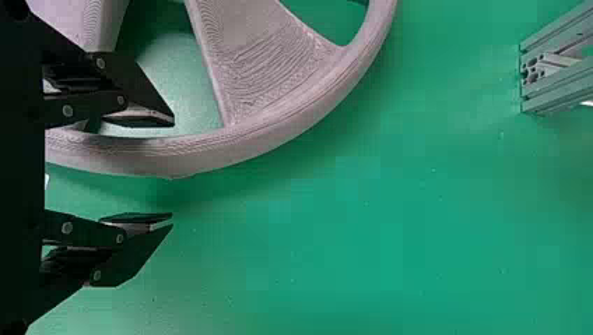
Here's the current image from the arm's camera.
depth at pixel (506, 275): 21.3 cm
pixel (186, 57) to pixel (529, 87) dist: 26.1 cm
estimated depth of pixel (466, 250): 21.2 cm
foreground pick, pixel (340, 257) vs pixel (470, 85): pixel (340, 257)
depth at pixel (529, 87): 23.1 cm
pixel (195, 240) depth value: 19.4 cm
